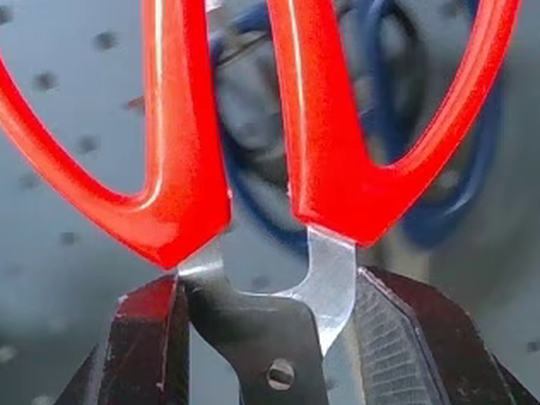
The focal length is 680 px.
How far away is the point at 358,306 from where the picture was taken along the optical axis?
0.335 feet

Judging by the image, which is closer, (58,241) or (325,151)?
(325,151)

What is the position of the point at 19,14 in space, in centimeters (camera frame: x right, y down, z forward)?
(-8.7, -6.5, 22.9)

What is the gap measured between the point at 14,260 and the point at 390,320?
7.81 inches

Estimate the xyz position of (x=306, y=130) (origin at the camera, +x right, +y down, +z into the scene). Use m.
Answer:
(0.005, -0.010, 0.097)

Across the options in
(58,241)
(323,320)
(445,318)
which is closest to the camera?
(445,318)

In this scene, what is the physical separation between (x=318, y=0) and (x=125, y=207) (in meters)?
0.041

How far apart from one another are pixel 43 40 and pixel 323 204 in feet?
0.552

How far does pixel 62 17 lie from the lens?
9.05 inches

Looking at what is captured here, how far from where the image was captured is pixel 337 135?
9.8 cm

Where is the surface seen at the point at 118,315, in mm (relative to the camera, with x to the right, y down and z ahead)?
(-19, 14, 83)

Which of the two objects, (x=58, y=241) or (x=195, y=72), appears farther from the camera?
(x=58, y=241)

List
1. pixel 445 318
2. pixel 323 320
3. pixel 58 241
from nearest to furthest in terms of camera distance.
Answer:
pixel 445 318 → pixel 323 320 → pixel 58 241

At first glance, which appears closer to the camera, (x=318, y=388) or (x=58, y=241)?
(x=318, y=388)

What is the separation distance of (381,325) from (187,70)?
0.045m

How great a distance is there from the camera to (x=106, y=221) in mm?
102

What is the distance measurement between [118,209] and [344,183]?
1.34 inches

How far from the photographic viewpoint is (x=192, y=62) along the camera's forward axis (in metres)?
0.097

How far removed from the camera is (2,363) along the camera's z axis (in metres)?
0.261

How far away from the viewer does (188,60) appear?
0.097 metres

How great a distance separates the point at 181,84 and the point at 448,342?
1.97 inches

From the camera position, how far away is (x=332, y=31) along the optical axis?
3.85 inches

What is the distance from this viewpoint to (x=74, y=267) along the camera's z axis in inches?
9.91
